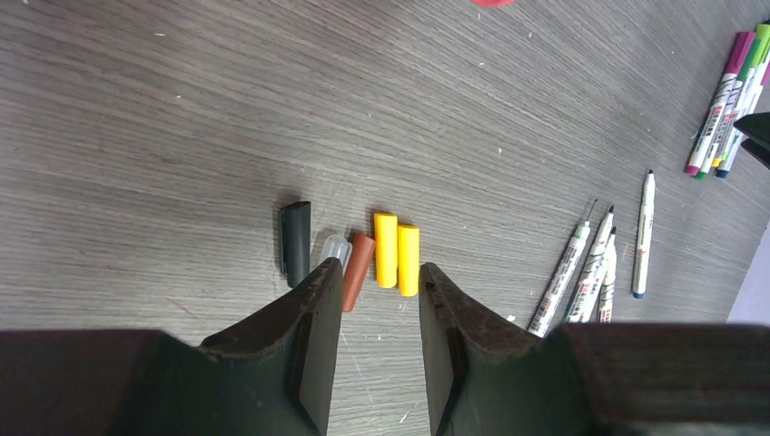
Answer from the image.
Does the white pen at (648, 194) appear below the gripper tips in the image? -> no
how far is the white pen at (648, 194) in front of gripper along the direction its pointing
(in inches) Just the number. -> 6.4
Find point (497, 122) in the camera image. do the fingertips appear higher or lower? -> lower
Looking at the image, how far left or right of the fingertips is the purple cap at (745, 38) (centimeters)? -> right 33.9
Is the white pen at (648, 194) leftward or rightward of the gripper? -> right
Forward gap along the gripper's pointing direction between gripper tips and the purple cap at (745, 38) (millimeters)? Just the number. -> 281
